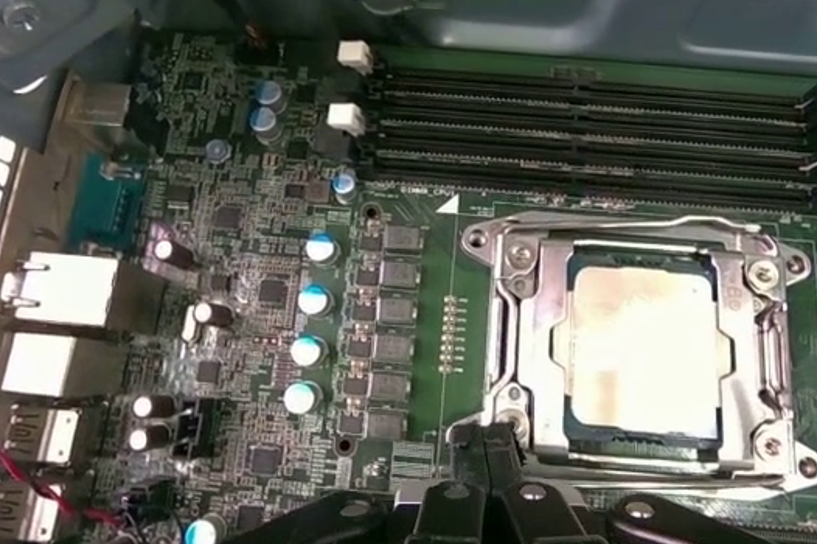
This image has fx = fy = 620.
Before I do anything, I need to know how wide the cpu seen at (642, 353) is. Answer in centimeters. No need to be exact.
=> 4 centimeters
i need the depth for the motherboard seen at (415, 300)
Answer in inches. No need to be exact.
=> 7 inches
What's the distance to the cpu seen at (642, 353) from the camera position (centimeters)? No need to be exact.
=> 17 centimeters
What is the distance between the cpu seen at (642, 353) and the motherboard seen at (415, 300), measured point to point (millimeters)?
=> 64 millimeters
